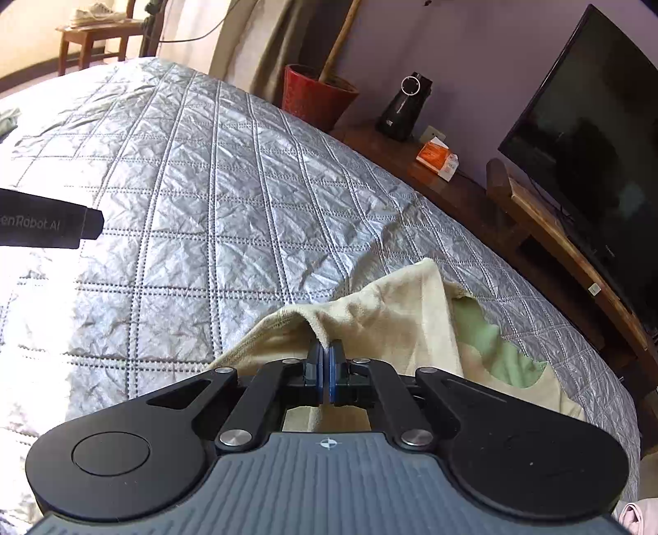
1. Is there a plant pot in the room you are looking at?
Yes, a red pot stands on the far side of the bed.
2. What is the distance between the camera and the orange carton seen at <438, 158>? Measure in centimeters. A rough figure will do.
88 centimeters.
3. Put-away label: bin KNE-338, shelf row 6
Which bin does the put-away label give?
The label gives bin KNE-338.
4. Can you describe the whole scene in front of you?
You are looking over a bed with a shiny silver quilted cover, where a crumpled cream and green cloth lies just beyond your gripper. Past the bed are a wooden stand with a large dark TV, a red plant pot, a black object and an orange-and-white box against a purple wall. A wooden chair and a curtain are at the upper left, with sunlight falling across the bed.
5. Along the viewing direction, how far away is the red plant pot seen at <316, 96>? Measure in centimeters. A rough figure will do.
80 centimeters.
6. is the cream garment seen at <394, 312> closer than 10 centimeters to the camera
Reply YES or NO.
NO.
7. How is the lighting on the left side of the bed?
Very bright, partly overexposed sunlight.
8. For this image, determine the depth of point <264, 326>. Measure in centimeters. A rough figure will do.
15 centimeters.
